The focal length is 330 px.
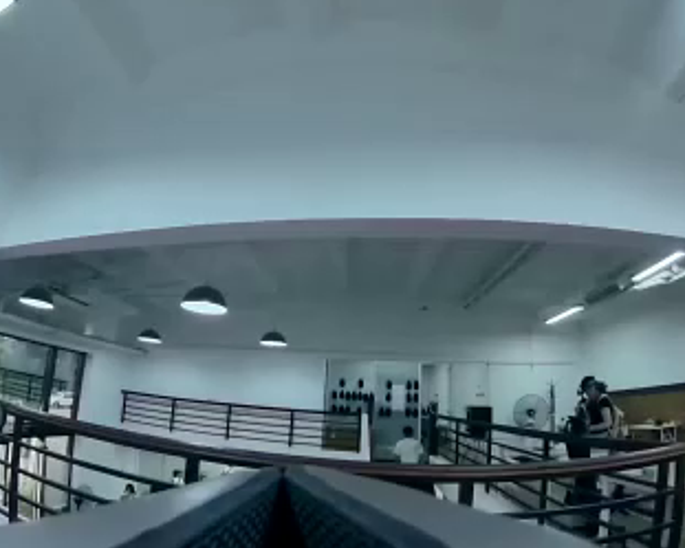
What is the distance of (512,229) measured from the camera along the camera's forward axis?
1.730 m

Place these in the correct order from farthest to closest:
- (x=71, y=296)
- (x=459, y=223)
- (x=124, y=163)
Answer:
1. (x=71, y=296)
2. (x=124, y=163)
3. (x=459, y=223)

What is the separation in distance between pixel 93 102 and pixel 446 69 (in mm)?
2881

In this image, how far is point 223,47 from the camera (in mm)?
2205

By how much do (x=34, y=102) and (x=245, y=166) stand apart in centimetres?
240.1

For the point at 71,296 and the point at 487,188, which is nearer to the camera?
the point at 487,188

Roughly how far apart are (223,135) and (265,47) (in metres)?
0.868

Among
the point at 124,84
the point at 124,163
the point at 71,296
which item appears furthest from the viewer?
the point at 71,296

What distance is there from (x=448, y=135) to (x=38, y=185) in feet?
10.046

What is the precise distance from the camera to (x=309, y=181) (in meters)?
1.801

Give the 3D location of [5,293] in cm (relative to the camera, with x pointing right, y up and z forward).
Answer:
(-533.0, -20.6, 371.4)

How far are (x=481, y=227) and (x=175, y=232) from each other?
170.4cm

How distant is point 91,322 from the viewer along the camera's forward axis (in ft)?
14.800

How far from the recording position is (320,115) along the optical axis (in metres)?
2.002

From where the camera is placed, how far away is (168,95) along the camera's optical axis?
2.209 meters

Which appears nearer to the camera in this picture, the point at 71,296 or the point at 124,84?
the point at 124,84

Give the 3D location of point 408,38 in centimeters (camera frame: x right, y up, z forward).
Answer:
(51.5, 169.0, 217.5)

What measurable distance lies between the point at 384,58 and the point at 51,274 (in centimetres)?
609.5

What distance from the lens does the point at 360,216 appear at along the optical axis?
1.694 metres

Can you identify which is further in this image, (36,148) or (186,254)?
(186,254)

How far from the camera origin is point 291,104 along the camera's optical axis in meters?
2.058

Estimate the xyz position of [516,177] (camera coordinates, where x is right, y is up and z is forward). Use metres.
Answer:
(0.968, 0.539, 1.769)

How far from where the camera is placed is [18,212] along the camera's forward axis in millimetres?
1929
